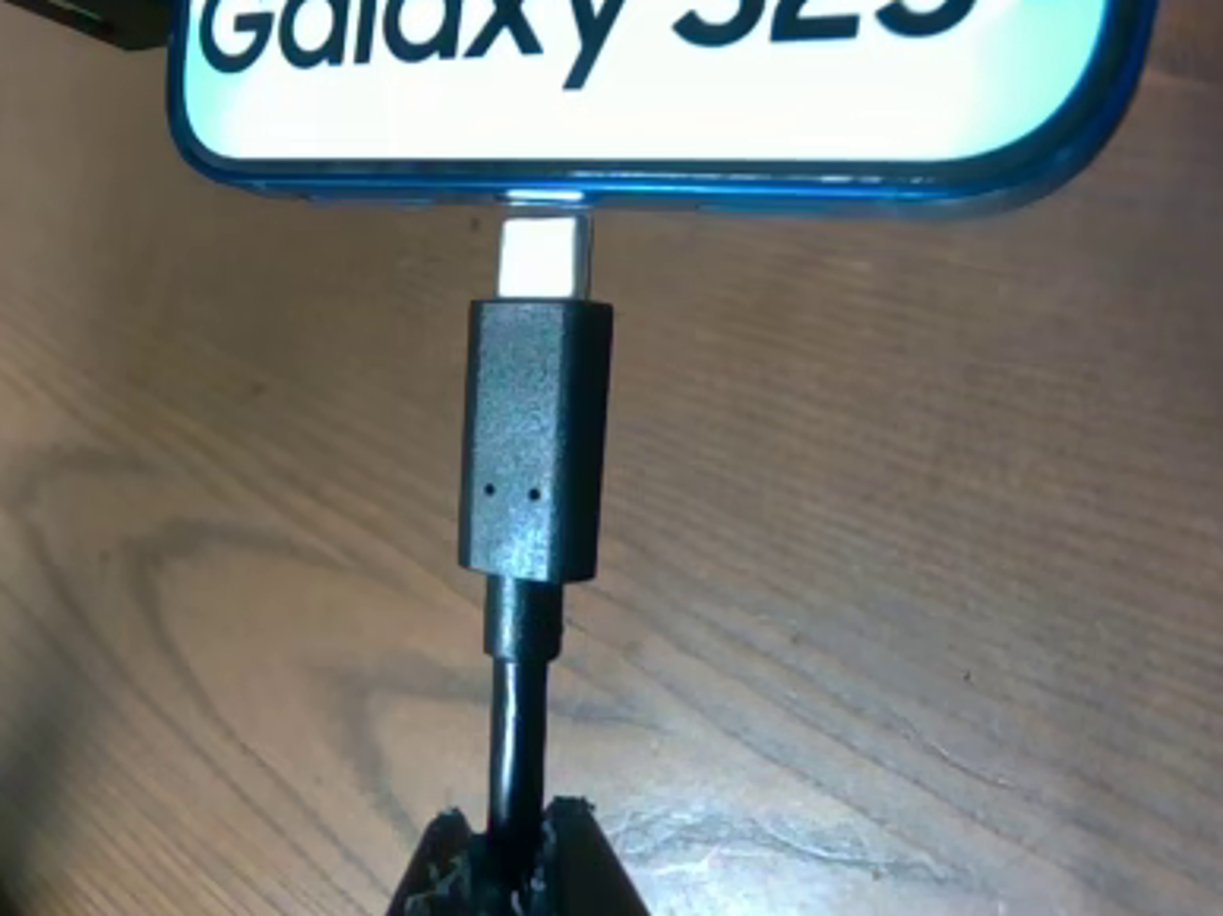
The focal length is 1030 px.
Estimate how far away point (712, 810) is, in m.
0.256
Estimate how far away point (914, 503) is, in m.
0.242
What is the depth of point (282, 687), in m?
0.338
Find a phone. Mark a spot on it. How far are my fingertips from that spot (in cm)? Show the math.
Where the fingertips would meet: at (480, 899), depth ≈ 9.5 cm
Phone: at (722, 83), depth ≈ 6.9 cm
Ahead = object depth − fingertip depth = 6.9 − 9.5 = -2.6 cm
Right of the fingertips ≈ 1.6 cm
Down from the fingertips ≈ -6.4 cm
Total distance = √(ahead² + right² + down²) = √((-2.6)² + 1.6² + (-6.4)²) = 7.1 cm
